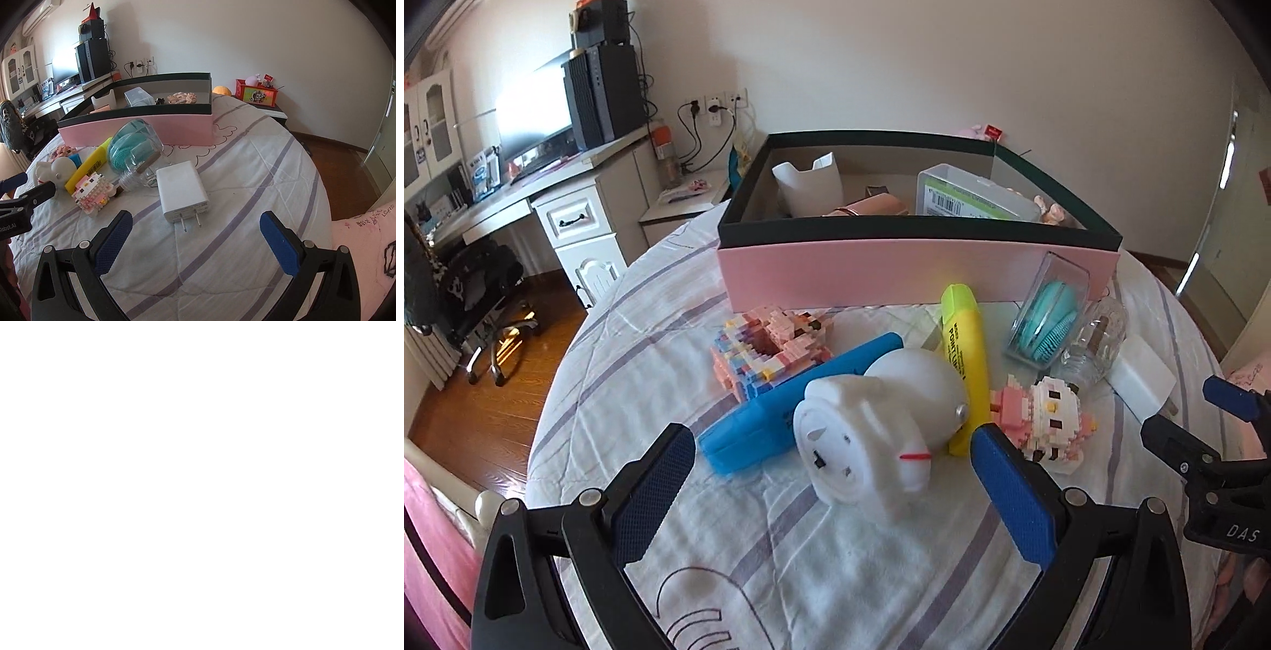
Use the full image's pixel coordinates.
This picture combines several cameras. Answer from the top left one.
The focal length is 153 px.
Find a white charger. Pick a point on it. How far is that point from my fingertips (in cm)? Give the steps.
Where the fingertips would meet: at (196, 211), depth ≈ 12.9 cm
White charger: at (183, 190), depth ≈ 12.9 cm
Forward = object depth - fingertip depth = 12.9 - 12.9 = 0.0 cm
Right of the fingertips ≈ -1.1 cm
Down from the fingertips ≈ -1.8 cm
Distance = √(forward² + right² + down²) = √(0.0² + (-1.1)² + (-1.8)²) = 2.1 cm
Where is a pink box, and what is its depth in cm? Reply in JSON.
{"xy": [173, 128], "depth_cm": 18.8}
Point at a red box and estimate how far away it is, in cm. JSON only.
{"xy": [257, 95], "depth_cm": 105.6}
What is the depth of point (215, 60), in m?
1.051
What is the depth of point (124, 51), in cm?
97.2
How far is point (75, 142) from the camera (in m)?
0.213
